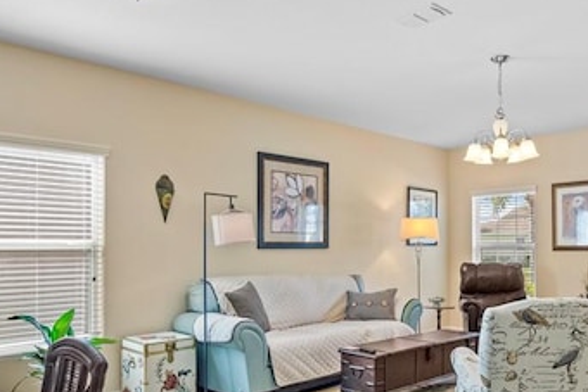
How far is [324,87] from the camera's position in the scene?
16.1 ft

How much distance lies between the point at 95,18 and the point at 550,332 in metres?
3.15

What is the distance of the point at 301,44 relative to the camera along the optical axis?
394 centimetres

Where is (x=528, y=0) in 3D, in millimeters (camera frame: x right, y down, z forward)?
(1326, -1097, 3098)

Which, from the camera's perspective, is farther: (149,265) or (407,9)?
(149,265)

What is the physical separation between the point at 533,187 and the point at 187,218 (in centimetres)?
422

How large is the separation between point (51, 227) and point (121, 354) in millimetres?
1103

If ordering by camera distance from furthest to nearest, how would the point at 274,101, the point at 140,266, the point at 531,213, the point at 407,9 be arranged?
1. the point at 531,213
2. the point at 274,101
3. the point at 140,266
4. the point at 407,9

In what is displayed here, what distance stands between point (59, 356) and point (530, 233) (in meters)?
6.02

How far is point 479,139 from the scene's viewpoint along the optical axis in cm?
389

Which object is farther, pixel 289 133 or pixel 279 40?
pixel 289 133

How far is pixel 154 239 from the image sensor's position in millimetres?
4726

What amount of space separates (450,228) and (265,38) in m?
4.62

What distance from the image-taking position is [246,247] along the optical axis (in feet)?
17.6

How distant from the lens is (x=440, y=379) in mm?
4436

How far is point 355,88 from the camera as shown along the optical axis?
16.2 feet

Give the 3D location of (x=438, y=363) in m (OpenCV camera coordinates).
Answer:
(1.21, 1.40, 4.42)

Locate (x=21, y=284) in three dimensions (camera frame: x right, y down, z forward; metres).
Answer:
(-1.88, 0.63, 4.07)

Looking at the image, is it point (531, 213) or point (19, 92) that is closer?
point (19, 92)

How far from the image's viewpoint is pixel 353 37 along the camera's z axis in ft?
12.4

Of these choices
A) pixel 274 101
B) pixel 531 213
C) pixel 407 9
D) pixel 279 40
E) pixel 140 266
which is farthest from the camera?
pixel 531 213

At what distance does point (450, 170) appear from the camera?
25.0 feet

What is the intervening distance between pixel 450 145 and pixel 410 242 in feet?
5.03
